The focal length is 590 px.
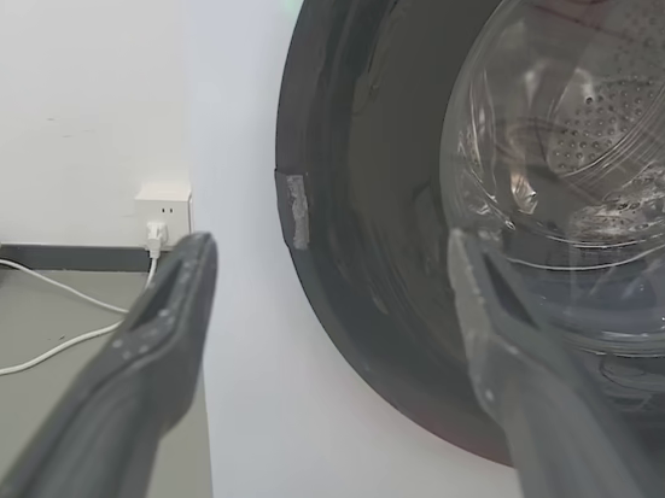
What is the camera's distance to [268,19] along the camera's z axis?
0.308 metres

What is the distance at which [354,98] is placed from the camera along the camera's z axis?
312mm

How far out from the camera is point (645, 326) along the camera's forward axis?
1.409 ft

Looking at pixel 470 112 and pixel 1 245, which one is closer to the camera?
pixel 470 112

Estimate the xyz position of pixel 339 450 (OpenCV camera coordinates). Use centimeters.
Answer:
(0.6, 16.4, 49.6)

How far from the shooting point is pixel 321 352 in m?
0.436

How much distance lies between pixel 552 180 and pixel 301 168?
7.58 inches

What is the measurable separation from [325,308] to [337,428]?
0.153 meters

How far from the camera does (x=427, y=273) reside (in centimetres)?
37.7

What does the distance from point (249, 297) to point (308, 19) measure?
0.635 ft

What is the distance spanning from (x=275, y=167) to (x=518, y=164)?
176mm

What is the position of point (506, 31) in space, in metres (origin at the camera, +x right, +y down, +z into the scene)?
(0.101, -0.127, 0.336)

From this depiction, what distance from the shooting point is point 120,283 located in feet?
3.682

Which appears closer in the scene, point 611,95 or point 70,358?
point 611,95

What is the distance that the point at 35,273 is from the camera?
1.126m

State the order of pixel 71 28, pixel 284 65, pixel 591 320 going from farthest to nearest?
1. pixel 71 28
2. pixel 591 320
3. pixel 284 65

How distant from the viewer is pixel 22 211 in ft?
3.582

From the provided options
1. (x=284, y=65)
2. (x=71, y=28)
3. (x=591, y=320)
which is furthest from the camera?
(x=71, y=28)

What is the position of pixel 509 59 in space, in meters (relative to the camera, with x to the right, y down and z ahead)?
(0.108, -0.116, 0.352)

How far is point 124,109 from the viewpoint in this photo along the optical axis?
98.4cm

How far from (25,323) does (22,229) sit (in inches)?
7.92

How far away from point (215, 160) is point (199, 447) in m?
0.536

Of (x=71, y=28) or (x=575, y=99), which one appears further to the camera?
(x=71, y=28)
